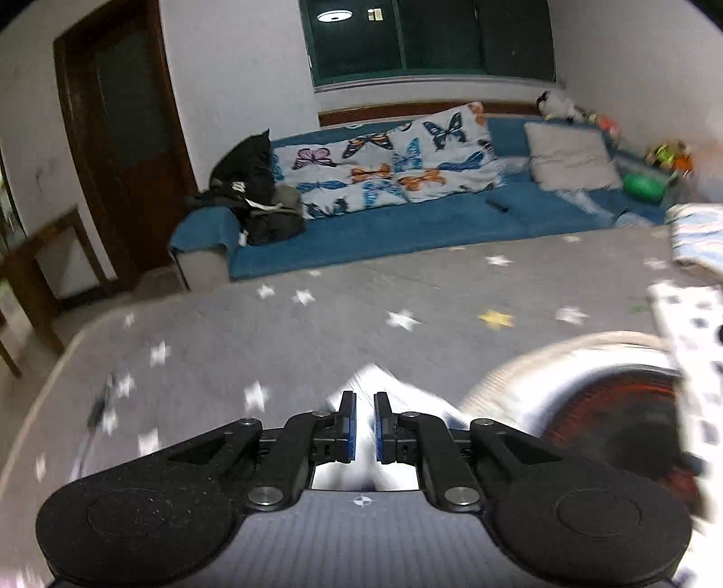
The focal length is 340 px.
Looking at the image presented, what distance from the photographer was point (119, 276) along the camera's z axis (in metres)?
1.88

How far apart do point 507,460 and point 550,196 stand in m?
1.73

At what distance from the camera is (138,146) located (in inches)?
58.36

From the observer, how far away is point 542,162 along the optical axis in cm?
154.0

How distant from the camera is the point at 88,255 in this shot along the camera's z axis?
1.73 metres

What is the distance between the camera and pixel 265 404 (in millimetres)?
227

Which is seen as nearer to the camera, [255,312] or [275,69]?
[255,312]

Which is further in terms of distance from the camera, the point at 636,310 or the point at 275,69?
the point at 275,69

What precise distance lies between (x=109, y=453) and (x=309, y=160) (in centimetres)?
154.4

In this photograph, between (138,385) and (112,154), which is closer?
(138,385)

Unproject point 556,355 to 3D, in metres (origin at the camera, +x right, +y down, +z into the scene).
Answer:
(0.146, 0.029, 0.226)

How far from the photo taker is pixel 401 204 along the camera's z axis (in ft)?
4.73

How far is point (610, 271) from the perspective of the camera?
0.989 feet

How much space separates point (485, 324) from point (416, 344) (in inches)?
2.41

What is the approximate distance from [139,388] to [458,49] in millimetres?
2792

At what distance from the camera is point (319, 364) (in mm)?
253

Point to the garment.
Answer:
(362,385)

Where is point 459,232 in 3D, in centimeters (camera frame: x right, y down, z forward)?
(34.5, -30.7, 116.3)
